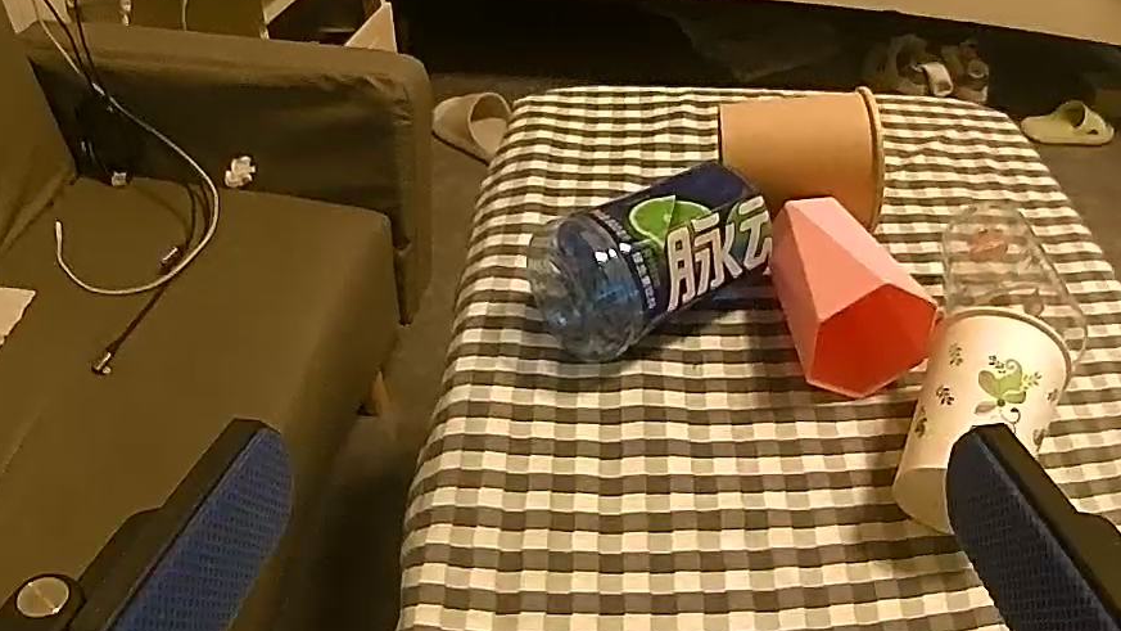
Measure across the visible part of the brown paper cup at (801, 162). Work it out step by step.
Physical size ≈ 8.5 cm
Edge pixels: (730, 167), (884, 157)
Size in the image = √((884 − 730)² + (167 − 157)²) = 154 px
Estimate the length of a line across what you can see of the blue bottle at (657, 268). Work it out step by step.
Physical size ≈ 6.0 cm
Edge pixels: (616, 201), (682, 309)
Size in the image = √((682 − 616)² + (309 − 201)²) = 127 px
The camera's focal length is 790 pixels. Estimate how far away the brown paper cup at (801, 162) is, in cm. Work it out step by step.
Depth = focal length × physical size / size in the image = 790 × 8.5 / 154 = 43.6 cm
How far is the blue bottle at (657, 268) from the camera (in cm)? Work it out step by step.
Depth = focal length × physical size / size in the image = 790 × 6.0 / 127 = 37.3 cm
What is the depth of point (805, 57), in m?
1.75
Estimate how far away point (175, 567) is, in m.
0.07
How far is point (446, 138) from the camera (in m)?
1.47
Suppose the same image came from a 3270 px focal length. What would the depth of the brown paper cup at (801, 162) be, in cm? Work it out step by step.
Depth = focal length × physical size / size in the image = 3270 × 8.5 / 154 = 180.5 cm
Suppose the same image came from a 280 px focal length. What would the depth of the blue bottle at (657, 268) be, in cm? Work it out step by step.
Depth = focal length × physical size / size in the image = 280 × 6.0 / 127 = 13.2 cm
